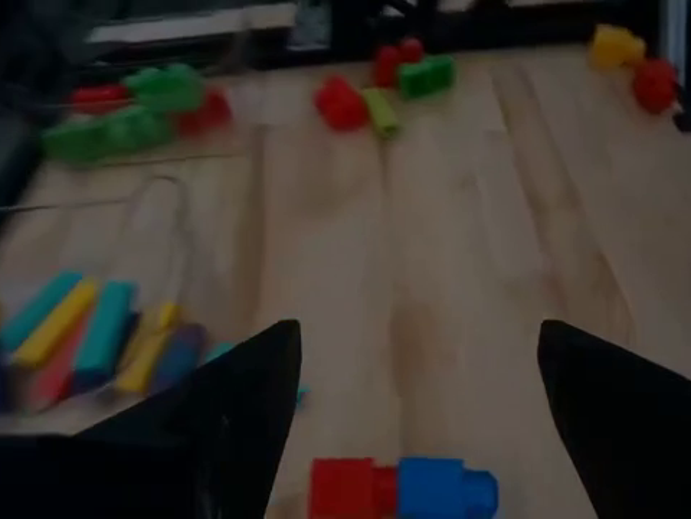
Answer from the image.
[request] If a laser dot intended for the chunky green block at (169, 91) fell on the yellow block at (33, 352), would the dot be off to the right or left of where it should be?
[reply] left
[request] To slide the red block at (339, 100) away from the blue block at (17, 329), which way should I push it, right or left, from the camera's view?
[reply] right
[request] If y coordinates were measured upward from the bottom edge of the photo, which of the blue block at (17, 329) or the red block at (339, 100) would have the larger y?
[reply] the red block
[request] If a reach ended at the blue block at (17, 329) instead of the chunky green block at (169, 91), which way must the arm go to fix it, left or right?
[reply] right
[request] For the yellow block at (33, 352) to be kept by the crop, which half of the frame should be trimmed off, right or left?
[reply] right
